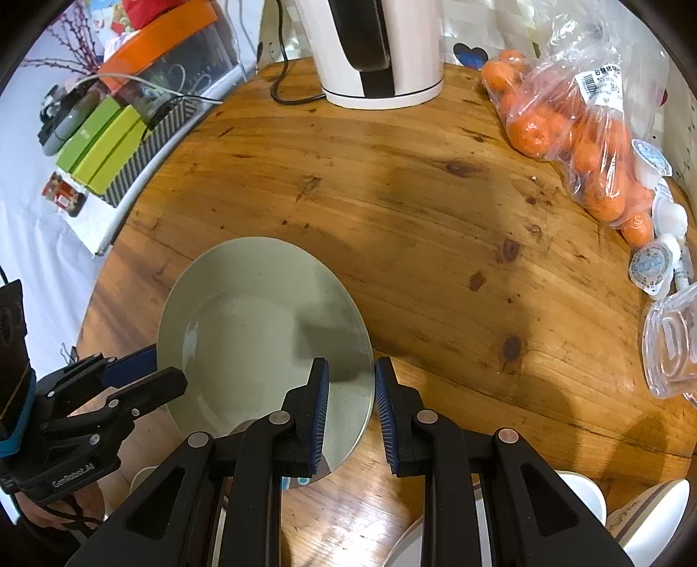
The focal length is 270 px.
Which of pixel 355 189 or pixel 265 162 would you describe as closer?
pixel 355 189

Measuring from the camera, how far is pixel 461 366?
139mm

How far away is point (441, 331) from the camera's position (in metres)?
0.148

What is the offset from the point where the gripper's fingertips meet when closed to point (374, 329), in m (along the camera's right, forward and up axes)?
(0.014, 0.027, 0.017)

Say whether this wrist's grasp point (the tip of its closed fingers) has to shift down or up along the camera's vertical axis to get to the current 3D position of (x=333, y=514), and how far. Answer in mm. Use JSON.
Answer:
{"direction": "down", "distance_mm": 96}

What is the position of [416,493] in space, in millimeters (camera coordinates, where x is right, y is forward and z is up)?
(39, 120, -114)

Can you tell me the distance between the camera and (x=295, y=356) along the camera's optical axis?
0.462 ft

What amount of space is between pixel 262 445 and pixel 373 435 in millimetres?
90

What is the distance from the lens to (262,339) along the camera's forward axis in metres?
0.148

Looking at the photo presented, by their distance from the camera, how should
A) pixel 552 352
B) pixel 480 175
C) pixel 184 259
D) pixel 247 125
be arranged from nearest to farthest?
pixel 552 352 → pixel 480 175 → pixel 184 259 → pixel 247 125

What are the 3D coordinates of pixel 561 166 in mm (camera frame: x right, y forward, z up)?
(181, 153, 110)

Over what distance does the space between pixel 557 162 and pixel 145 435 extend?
1.414ft

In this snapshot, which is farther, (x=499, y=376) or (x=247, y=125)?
(x=247, y=125)

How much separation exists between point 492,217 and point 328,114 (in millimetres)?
196

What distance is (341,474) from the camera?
13.2 centimetres

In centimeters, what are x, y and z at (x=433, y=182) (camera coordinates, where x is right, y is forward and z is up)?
(6.4, 18.1, 8.5)

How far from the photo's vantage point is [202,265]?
0.506 ft

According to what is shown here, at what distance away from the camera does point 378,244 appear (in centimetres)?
17.3

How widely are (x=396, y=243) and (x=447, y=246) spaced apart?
0.111ft

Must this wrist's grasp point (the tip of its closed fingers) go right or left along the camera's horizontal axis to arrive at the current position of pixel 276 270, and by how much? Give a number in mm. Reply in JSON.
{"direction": "left", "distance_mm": 41}

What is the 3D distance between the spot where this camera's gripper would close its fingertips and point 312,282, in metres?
0.049

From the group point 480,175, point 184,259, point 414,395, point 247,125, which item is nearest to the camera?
point 414,395

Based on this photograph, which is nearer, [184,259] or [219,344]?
[219,344]

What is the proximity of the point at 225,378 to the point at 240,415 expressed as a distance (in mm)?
25

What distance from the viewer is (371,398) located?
119mm

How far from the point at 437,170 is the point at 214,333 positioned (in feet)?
0.653

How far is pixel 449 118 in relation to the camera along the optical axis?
0.204m
